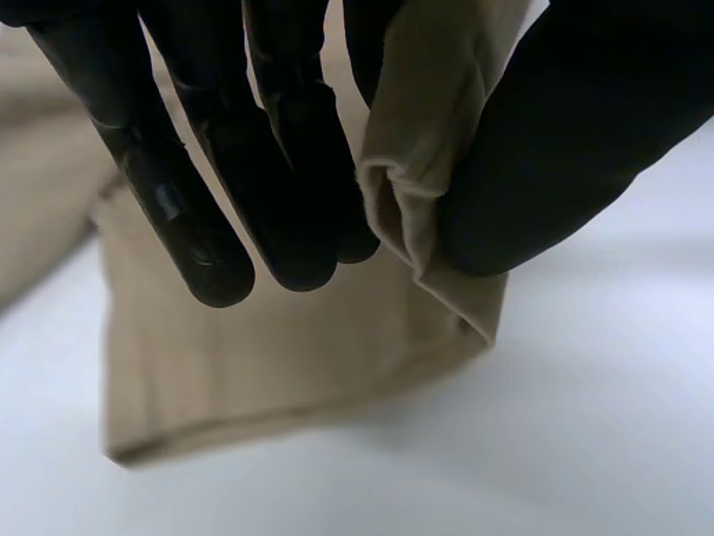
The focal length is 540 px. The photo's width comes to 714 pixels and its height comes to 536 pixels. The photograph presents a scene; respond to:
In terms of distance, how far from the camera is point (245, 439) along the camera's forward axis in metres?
0.260

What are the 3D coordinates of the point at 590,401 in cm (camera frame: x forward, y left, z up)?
(22.9, -10.1, -5.7)

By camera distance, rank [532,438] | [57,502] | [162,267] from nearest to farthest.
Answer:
[532,438], [57,502], [162,267]

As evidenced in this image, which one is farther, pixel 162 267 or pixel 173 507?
pixel 162 267

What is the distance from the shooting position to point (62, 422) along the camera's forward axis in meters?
0.288

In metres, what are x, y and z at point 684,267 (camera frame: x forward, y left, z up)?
(0.243, -0.149, 0.000)

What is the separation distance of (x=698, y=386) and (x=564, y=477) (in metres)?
0.068

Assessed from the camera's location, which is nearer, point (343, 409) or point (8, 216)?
point (343, 409)

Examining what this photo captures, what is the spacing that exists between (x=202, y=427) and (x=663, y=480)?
0.208 metres

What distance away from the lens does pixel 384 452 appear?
0.793 feet

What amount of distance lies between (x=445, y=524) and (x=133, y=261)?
22.6 centimetres

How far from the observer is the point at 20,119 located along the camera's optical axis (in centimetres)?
37.3

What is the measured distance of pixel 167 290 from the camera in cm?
31.0

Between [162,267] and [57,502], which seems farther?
[162,267]

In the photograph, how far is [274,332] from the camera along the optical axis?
0.283m

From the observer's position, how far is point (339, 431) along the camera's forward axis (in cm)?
25.1

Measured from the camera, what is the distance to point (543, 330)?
0.247m

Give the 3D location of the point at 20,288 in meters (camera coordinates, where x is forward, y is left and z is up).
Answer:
(0.335, 0.208, -0.012)

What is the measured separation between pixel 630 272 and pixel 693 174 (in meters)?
0.060

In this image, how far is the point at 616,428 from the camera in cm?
22.2

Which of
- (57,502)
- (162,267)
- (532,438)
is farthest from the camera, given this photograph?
(162,267)

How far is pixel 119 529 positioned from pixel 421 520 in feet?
0.481

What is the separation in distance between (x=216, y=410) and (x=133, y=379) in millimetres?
55
